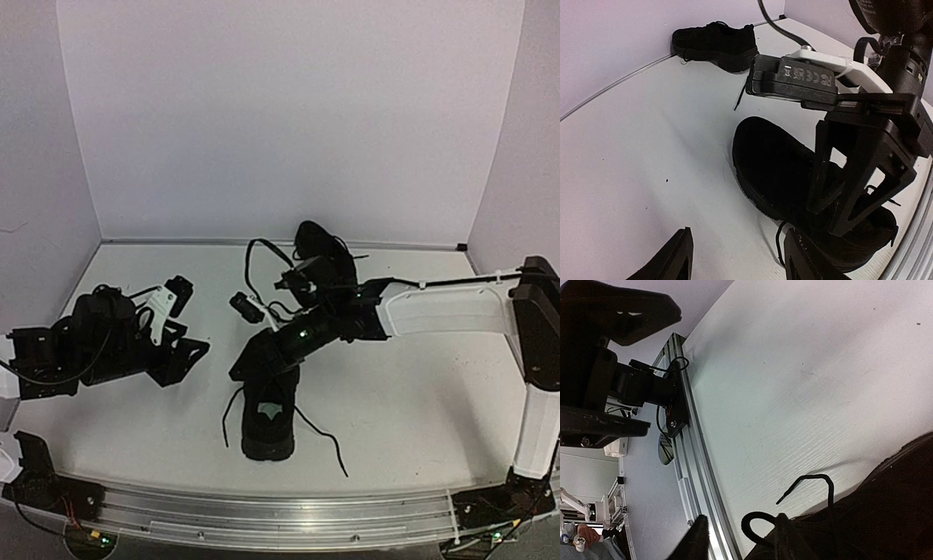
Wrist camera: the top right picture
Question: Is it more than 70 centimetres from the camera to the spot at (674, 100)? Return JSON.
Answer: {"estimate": false}

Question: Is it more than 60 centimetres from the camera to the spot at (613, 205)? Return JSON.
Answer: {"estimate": false}

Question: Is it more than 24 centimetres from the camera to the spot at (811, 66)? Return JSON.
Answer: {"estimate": false}

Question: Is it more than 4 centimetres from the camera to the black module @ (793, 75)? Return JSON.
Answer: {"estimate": true}

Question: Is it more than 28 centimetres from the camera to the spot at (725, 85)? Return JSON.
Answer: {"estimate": true}

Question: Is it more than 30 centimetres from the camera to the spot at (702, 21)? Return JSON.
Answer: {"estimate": true}

